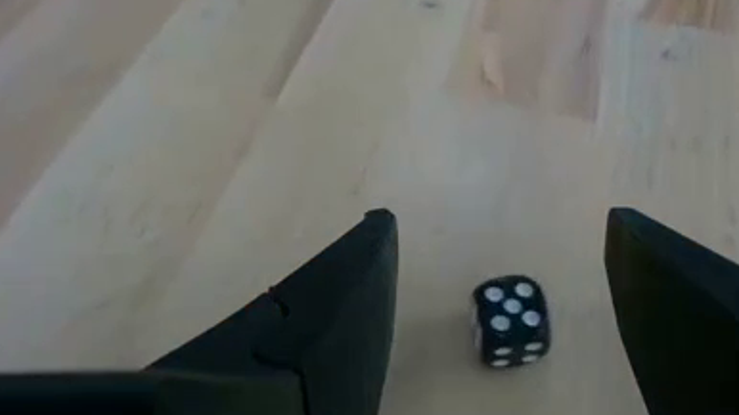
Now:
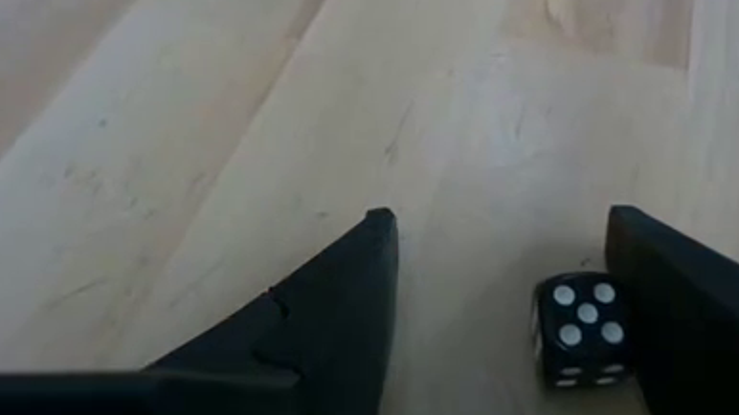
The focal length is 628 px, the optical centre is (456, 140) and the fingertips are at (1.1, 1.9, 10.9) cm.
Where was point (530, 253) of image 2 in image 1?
[468, 265]
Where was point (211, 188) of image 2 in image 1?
[206, 221]
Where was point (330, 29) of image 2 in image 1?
[302, 87]
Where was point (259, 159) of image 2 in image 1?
[246, 197]
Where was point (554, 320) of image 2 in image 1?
[488, 313]
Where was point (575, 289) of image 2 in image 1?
[503, 289]
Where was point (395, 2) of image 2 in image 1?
[357, 65]
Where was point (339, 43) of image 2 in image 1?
[310, 99]
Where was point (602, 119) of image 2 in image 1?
[526, 160]
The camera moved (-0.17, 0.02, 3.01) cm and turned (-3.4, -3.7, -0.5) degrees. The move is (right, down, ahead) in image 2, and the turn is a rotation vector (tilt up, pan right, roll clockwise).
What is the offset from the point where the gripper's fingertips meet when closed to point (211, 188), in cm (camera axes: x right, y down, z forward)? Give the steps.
Match in image 1: (206, 221)
Lens distortion: small
Corrected for the turn = (206, 221) rotated by (3.4, 3.7, 0.5) degrees = (253, 180)
Shift in x = 253 − 211 = 42 px
Pixels from centre = 253 − 456 = -203 px
Depth = (focal length × move right − pixels from centre × move ahead) / shift = (628 × (-0.17) − (-203) × 3.01) / 42 = (-106.76 − (-611.03)) / 42 = 504.27 / 42 = 12.0 cm
Right of the camera = (x − centre x) × depth / focal length = (211 − 456) × 12.0 / 628 = -4.7 cm
Down from the camera = (y − centre y) × depth / focal length = (188 − 140) × 12.0 / 628 = 0.9 cm
From the fingertips = (right, down, depth) − fingertips = (-4.7, 0.9, 12.0) − (1.1, 1.9, 10.9) = (-5.8, -1.0, 1.1) cm
Would the fingertips close on that exact spot? no
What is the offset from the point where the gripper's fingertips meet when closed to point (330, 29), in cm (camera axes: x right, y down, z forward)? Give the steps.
Match in image 1: (302, 87)
Lens distortion: small
Corrected for the turn = (302, 87) rotated by (3.4, 3.7, 0.5) degrees = (344, 49)
Shift in y = 49 − 29 = 20 px
Pixels from centre = 49 − 140 = -91 px
Depth = (focal length × move down − pixels from centre × move ahead) / shift = (628 × 0.02 − (-91) × 3.01) / 20 = (12.56 − (-273.91)) / 20 = 286.47 / 20 = 14.3 cm
Right of the camera = (x − centre x) × depth / focal length = (330 − 456) × 14.3 / 628 = -2.9 cm
Down from the camera = (y − centre y) × depth / focal length = (29 − 140) × 14.3 / 628 = -2.5 cm
From the fingertips = (right, down, depth) − fingertips = (-2.9, -2.5, 14.3) − (1.1, 1.9, 10.9) = (-4.0, -4.4, 3.4) cm
Would the fingertips close on that exact spot? no
